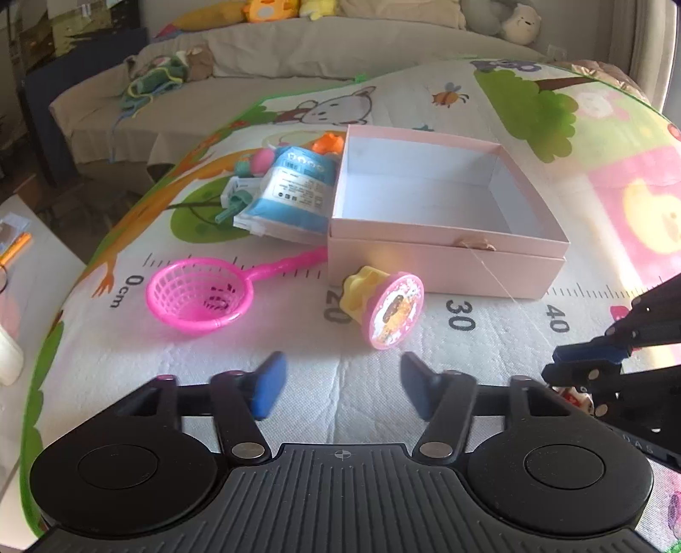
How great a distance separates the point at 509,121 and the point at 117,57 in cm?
229.8

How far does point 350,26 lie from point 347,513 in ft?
4.34

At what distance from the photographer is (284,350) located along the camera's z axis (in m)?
0.22

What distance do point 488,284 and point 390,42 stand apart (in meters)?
1.08

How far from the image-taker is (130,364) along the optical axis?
0.20 metres

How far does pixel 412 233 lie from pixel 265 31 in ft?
4.59

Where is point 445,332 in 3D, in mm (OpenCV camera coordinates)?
(80, 40, 237)

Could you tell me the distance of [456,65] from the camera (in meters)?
0.57

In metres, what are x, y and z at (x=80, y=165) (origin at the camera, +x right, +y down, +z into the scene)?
(-1.534, -0.673, 1.294)

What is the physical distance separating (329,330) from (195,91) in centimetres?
134.2

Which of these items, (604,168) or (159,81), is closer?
(604,168)

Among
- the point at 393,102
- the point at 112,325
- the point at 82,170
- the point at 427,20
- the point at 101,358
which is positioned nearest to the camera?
the point at 101,358

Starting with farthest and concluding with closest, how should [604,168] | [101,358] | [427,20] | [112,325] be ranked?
[427,20], [604,168], [112,325], [101,358]

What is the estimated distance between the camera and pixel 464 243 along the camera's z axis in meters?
0.22

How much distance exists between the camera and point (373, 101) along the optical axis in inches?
26.39

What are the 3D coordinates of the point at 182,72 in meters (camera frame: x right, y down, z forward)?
(-0.772, -1.000, 1.147)

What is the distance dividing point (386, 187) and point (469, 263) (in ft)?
0.57

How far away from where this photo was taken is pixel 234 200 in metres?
0.32

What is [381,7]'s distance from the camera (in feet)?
2.72

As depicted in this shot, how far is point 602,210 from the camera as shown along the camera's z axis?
33.2 cm

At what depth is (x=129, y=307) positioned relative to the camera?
24.2 cm

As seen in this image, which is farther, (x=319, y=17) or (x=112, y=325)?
(x=319, y=17)
